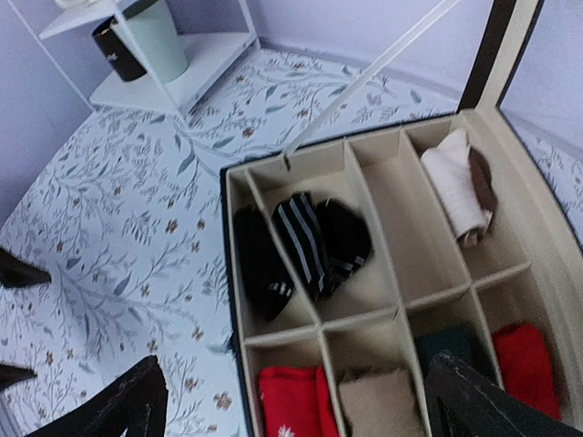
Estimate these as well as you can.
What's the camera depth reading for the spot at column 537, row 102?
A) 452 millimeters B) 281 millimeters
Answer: B
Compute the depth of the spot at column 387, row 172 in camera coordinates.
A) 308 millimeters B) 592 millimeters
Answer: A
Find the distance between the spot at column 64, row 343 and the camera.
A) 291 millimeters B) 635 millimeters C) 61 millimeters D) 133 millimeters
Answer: A
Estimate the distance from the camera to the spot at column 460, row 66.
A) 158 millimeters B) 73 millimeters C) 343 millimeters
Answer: C
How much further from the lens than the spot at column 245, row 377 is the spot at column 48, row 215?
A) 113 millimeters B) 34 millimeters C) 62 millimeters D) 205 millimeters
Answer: D
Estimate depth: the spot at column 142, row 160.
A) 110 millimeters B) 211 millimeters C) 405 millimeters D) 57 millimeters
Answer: C
